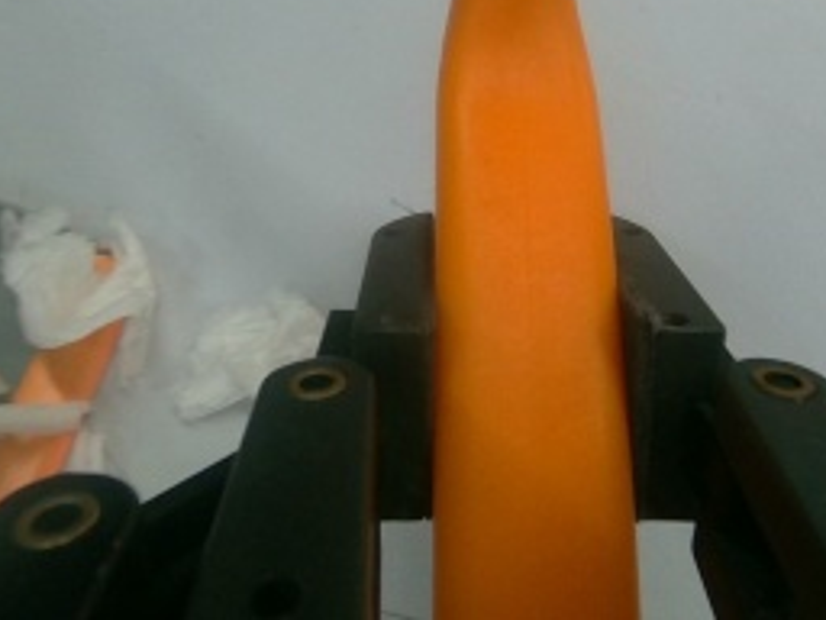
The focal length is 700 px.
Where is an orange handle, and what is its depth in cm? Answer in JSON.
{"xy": [533, 450], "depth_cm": 7.7}
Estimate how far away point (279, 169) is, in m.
0.227
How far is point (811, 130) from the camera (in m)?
0.228
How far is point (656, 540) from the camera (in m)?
0.161
